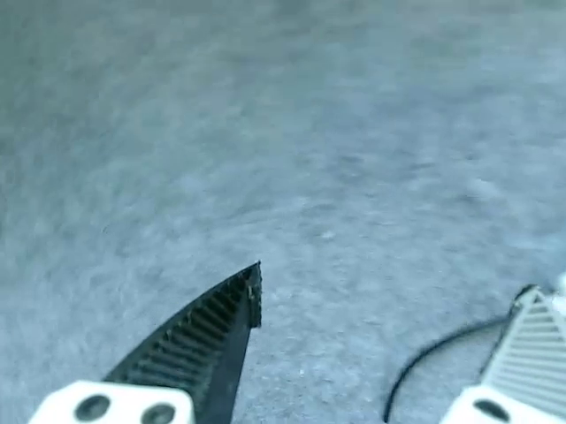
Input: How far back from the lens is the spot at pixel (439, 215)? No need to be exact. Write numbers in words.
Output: Nine inches.
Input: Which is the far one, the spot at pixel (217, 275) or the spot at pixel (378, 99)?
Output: The spot at pixel (217, 275).
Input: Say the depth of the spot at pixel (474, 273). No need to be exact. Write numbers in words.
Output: Nine inches.
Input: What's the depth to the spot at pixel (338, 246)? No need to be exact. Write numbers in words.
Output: Nine inches.
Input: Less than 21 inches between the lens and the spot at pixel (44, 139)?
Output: Yes.
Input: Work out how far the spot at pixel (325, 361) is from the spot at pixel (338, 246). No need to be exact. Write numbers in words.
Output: Three inches.
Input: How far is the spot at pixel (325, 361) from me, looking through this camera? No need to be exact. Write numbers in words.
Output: Ten inches.
